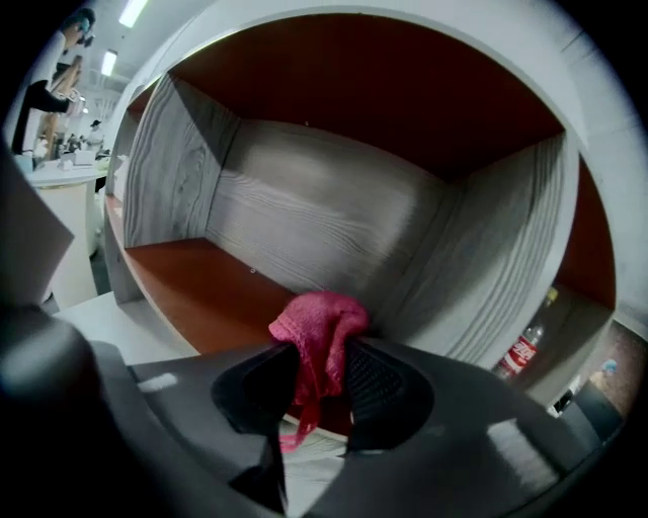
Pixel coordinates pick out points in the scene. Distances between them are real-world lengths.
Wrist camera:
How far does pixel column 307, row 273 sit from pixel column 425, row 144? approx. 18.4 cm
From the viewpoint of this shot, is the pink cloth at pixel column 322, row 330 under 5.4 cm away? no
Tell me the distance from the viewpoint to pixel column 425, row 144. approx. 9.9 cm
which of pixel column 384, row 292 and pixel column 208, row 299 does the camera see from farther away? pixel column 384, row 292
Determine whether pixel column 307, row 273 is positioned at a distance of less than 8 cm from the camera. no
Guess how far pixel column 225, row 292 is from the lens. approx. 14.4 cm
